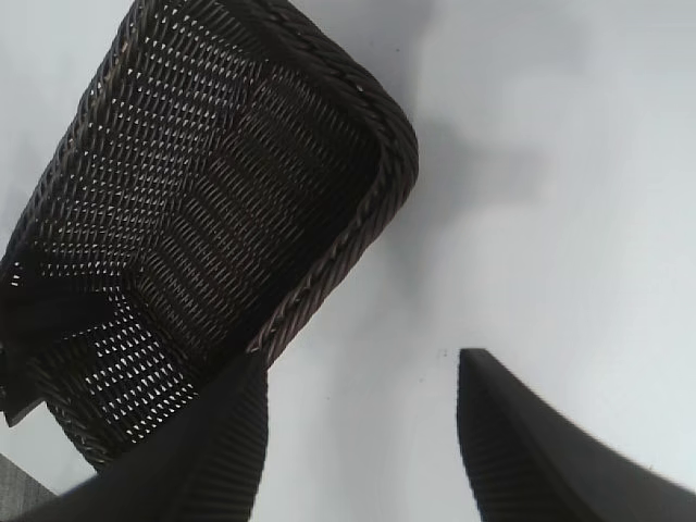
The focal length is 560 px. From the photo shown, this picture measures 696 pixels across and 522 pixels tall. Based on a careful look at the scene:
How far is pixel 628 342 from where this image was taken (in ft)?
0.987

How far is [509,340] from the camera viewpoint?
0.324 m

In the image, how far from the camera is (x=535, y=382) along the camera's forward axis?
0.320 metres

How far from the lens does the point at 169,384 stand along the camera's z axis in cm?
39.3

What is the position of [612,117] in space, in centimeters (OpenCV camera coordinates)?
(14.0, -7.0, 30.0)

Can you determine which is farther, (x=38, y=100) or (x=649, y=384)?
(x=38, y=100)

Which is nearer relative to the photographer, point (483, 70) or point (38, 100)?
point (483, 70)

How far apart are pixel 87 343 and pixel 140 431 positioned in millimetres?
77

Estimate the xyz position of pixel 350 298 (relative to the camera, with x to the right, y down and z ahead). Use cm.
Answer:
(0.0, 3.2, 36.5)

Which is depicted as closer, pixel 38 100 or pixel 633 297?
pixel 633 297

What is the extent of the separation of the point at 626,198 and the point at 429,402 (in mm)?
163

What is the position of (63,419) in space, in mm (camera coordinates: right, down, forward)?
(-181, 108, 356)

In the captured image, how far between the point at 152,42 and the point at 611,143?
26.2 centimetres

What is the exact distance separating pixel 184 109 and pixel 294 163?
7.9 centimetres

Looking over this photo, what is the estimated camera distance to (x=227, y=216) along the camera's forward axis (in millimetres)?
401

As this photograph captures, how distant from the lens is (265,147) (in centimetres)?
38.7

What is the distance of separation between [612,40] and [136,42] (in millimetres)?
260

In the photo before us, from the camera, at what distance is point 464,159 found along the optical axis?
0.332 meters

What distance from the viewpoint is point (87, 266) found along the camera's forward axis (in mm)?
401

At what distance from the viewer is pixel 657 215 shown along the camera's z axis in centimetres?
29.3

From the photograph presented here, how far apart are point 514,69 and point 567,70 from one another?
1.10 inches
